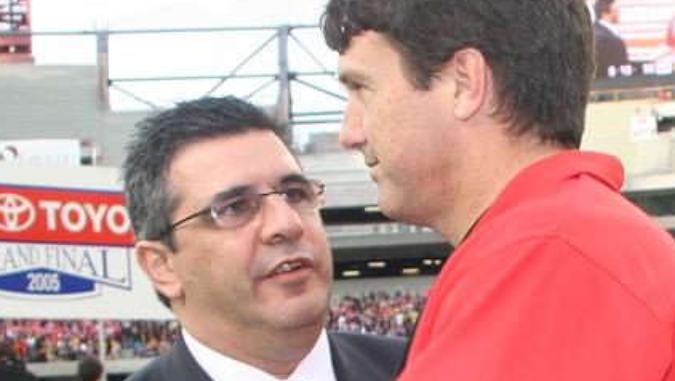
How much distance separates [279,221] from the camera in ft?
10.3

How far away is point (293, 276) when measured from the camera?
311 centimetres

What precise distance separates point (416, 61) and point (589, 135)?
5665 cm

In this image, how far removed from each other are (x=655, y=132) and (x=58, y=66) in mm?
22269

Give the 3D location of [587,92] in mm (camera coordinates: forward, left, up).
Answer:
(2005, -331, 130)

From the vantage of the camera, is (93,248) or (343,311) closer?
(93,248)

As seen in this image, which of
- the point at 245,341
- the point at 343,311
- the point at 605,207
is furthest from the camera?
the point at 343,311

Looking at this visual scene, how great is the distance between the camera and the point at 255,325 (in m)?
3.10

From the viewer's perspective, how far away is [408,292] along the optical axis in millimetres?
56444

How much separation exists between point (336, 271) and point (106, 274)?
44.7 m

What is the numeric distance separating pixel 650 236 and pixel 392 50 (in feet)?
1.38

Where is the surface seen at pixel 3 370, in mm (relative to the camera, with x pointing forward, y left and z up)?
(9871, 2142, -1157)

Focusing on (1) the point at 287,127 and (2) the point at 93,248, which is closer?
(1) the point at 287,127

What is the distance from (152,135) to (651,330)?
74.8 inches

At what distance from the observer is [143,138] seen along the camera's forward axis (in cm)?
336

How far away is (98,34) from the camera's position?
53.7 m

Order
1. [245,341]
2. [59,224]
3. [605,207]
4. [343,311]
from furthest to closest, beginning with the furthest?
[343,311]
[59,224]
[245,341]
[605,207]

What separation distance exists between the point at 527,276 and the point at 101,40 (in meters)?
53.5

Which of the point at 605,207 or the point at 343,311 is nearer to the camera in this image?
the point at 605,207

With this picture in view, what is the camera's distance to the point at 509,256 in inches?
64.8

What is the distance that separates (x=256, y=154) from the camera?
10.6 ft

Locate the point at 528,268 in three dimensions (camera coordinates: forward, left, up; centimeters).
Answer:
(162, -20, -8)

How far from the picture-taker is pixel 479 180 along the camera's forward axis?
1.92m
